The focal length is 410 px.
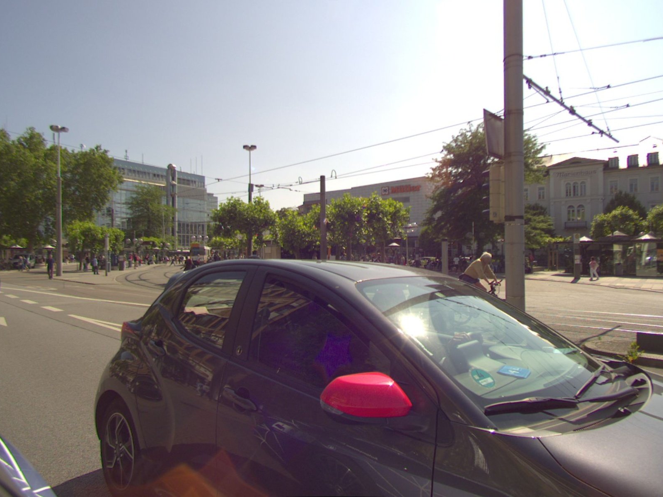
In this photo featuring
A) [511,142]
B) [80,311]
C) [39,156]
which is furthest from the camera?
[39,156]

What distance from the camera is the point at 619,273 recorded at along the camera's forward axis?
105ft

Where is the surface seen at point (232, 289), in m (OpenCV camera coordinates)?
(-5.07, 2.03, 21.25)

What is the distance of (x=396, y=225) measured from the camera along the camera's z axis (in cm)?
2646

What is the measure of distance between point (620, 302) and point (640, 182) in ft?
186

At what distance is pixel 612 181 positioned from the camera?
60.2 meters

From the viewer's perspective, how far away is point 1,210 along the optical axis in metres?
51.8

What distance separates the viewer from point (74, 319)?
10.1 metres

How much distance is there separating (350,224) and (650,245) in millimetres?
24870

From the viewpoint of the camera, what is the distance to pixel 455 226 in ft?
142

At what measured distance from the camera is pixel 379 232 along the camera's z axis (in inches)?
983

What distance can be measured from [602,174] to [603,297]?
54686mm

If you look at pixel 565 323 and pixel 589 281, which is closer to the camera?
pixel 565 323

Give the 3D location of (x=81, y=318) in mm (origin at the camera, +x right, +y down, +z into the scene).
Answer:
(-6017, 1645, 10023)

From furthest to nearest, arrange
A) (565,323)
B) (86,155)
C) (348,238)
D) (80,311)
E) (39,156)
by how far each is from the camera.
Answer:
1. (86,155)
2. (39,156)
3. (348,238)
4. (80,311)
5. (565,323)

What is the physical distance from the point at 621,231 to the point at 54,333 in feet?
134

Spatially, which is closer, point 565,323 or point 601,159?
point 565,323

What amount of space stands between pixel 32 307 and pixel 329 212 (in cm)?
1532

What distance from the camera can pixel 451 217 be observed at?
4377cm

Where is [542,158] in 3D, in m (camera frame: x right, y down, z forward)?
(20.50, -8.56, 40.00)

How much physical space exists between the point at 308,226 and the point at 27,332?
19.1m

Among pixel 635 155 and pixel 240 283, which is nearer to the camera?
pixel 240 283

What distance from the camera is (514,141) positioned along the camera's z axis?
7.93 m
